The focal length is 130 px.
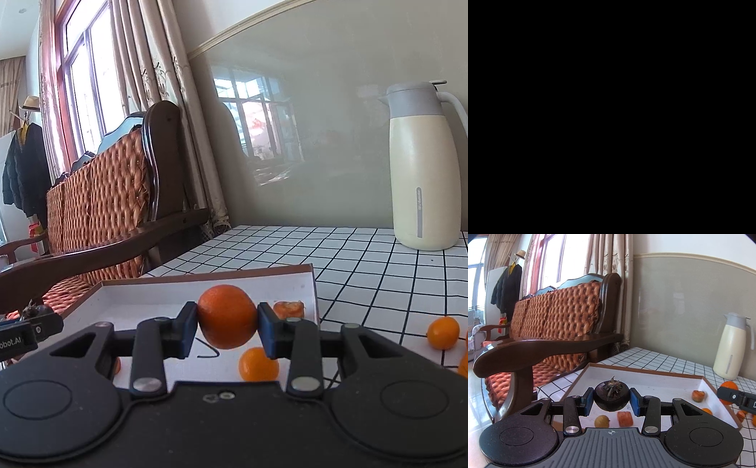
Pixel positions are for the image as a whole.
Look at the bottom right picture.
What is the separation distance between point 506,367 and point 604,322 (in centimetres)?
48.9

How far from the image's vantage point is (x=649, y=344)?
71.8cm

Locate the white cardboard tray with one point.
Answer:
[647,376]

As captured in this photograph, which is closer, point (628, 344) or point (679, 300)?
point (679, 300)

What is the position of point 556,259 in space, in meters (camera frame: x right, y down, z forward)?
(-0.645, -1.155, 1.143)

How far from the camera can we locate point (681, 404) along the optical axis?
0.083 metres

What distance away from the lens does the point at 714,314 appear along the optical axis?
0.477 meters

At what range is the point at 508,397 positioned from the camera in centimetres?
32.3

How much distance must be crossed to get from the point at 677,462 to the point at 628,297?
74.0 cm

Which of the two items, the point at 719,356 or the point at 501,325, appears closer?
the point at 719,356

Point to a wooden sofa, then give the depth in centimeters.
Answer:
[548,335], 81.4 centimeters

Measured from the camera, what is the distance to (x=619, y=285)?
0.654 metres

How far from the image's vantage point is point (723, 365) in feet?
1.318

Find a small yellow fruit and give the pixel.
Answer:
(602,421)

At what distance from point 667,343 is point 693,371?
232mm

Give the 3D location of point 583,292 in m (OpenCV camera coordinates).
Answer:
(-0.155, -0.364, 0.665)

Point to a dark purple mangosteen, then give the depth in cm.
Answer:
(611, 398), 12.7 cm

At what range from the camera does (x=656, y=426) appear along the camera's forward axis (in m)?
0.063

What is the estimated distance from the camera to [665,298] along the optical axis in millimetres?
602

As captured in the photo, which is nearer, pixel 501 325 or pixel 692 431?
pixel 692 431

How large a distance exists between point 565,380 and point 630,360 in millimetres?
278
